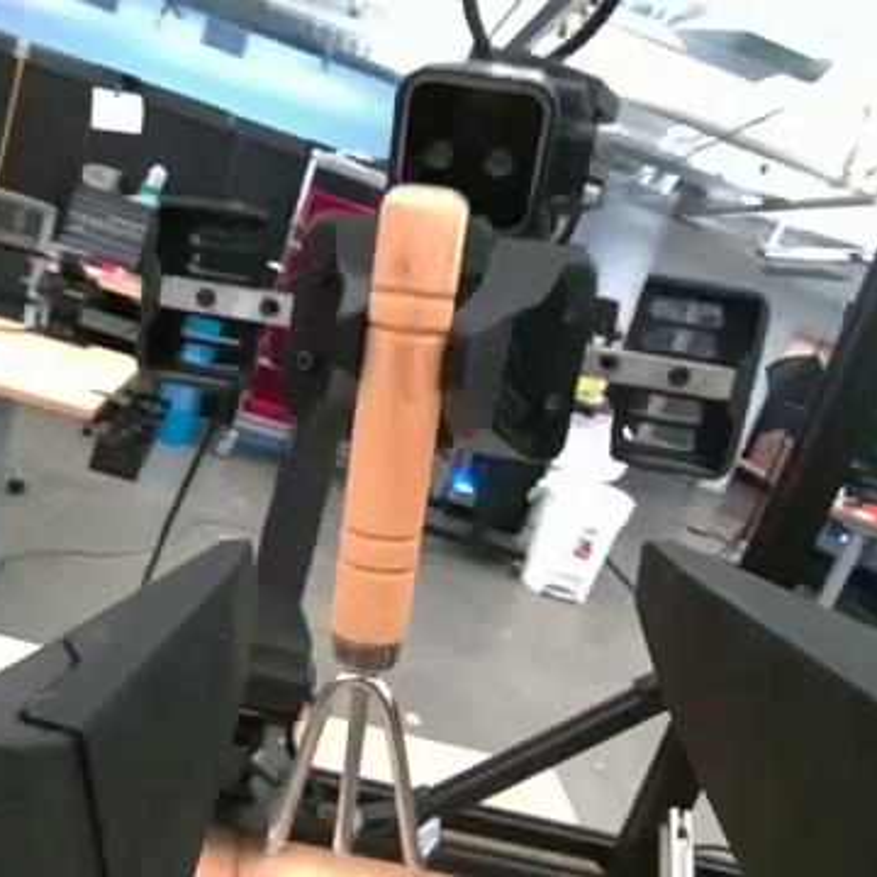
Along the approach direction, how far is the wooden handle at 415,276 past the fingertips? 5.8 centimetres.
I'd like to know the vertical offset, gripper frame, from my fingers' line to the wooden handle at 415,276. Up 3.4 centimetres.
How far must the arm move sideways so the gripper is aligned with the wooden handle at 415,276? Left 0.4 centimetres.
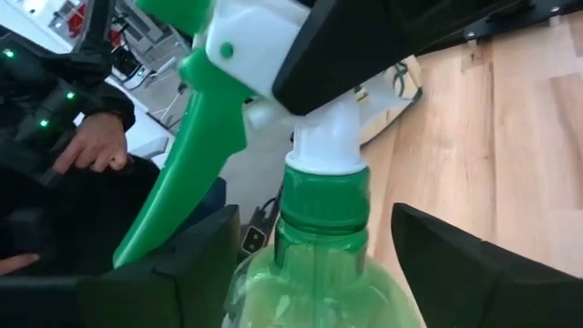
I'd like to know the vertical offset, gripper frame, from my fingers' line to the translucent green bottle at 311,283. Down 1.2 centimetres.
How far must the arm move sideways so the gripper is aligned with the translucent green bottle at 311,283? Left 0.3 centimetres.
